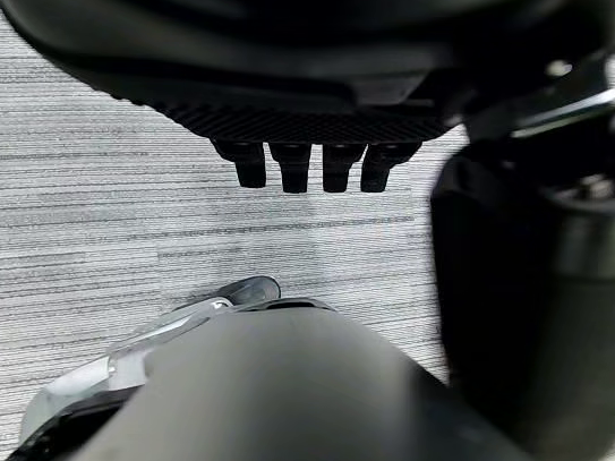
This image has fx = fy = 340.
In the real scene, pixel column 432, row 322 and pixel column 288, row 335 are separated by 66 centimetres, point to point.
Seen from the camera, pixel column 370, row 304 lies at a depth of 65 centimetres.
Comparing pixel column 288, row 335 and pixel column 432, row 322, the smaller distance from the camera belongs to pixel column 288, row 335.
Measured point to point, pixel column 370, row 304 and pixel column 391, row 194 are 22 centimetres apart.
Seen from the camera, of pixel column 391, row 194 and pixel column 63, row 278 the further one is pixel column 391, row 194.
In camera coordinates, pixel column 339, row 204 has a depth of 65 centimetres.
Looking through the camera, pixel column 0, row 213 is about 54 centimetres away.
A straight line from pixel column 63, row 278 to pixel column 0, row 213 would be 13 centimetres long.
